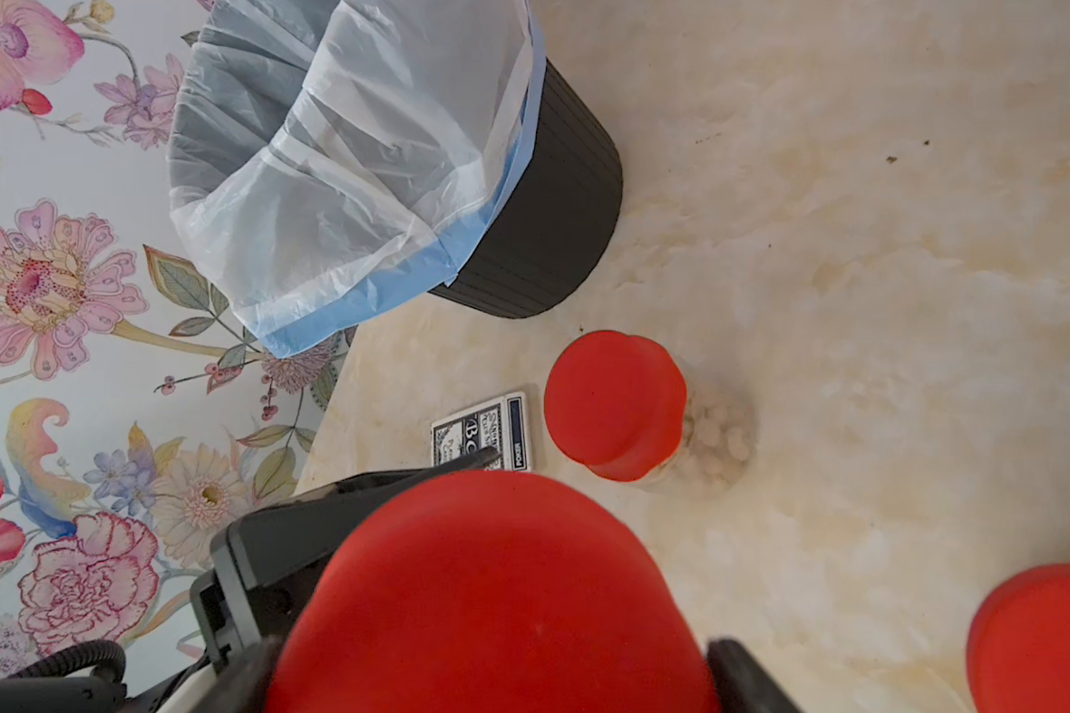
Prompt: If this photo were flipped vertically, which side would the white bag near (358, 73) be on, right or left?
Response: left

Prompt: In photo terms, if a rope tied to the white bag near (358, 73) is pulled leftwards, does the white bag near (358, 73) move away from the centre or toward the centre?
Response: away from the centre

